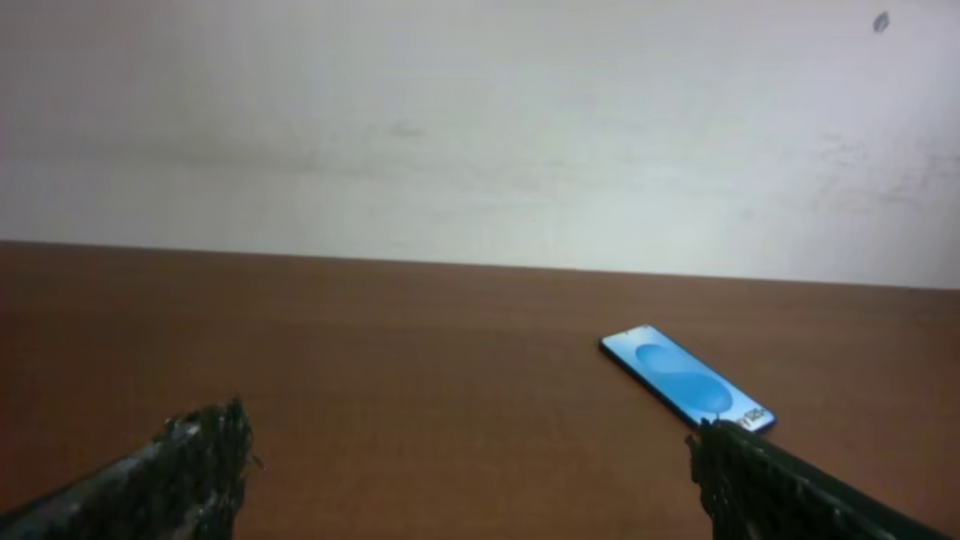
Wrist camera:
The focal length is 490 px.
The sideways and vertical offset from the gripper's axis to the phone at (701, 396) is 20.2 centimeters right and 22.7 centimeters down.
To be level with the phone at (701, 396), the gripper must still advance 27.8 centimeters.
